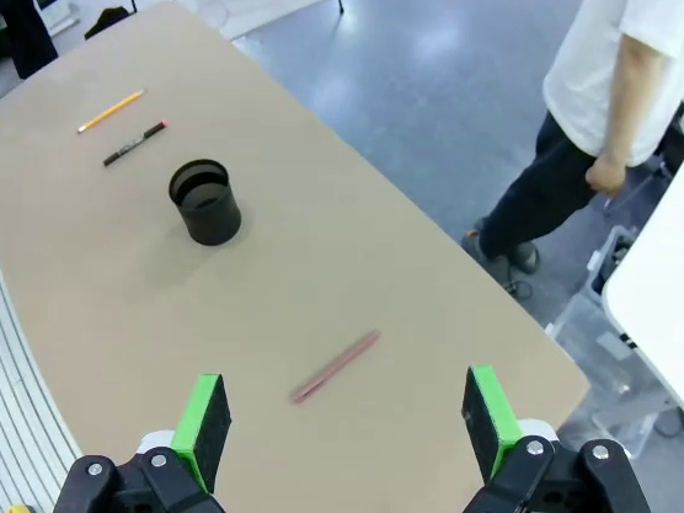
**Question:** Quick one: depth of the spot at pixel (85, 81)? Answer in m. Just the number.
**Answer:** 0.788

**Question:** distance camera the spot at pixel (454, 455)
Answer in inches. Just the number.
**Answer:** 19.9

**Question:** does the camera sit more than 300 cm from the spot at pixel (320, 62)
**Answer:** No

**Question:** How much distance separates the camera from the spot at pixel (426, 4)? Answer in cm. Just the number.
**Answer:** 244.0

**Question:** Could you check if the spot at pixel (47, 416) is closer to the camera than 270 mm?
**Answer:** No

